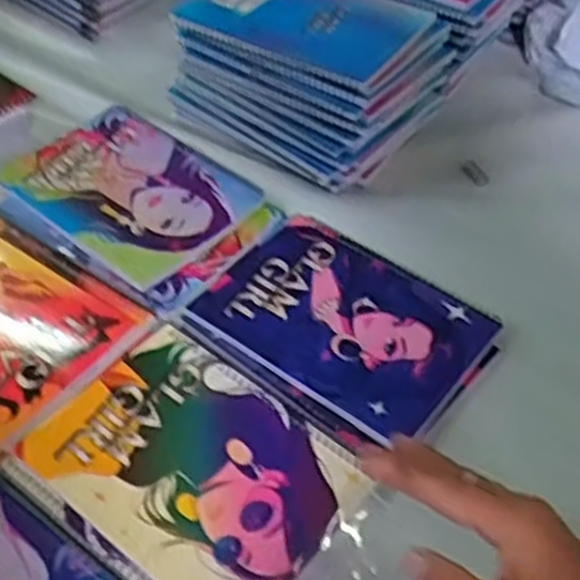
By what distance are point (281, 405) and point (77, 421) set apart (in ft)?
0.457

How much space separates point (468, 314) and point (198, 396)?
0.219 m

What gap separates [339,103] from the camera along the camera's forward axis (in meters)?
0.675

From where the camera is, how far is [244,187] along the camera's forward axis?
2.327ft

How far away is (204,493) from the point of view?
1.698 feet

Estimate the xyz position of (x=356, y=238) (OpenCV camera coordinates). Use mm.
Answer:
(57, -45, 701)

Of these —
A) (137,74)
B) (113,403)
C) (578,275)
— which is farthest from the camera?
(137,74)

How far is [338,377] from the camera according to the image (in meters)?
0.582

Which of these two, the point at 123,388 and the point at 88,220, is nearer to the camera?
the point at 123,388

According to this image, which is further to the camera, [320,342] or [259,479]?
[320,342]

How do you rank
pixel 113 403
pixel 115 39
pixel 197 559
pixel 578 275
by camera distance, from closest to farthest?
pixel 197 559
pixel 113 403
pixel 578 275
pixel 115 39

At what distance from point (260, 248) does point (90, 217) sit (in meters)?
0.145

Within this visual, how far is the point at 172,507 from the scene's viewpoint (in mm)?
509

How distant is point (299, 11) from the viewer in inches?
28.56

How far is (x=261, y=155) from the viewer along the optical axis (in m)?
0.740

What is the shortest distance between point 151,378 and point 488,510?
0.933ft

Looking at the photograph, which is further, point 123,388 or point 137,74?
point 137,74

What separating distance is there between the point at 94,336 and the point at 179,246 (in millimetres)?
110

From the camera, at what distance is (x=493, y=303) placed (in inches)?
25.25

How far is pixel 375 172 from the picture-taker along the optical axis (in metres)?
0.748

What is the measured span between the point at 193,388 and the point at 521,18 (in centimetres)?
60.4

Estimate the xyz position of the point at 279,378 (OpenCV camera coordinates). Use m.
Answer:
(-0.007, 0.063, 0.584)

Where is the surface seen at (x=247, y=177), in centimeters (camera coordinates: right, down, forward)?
(-3.9, -10.5, 75.4)
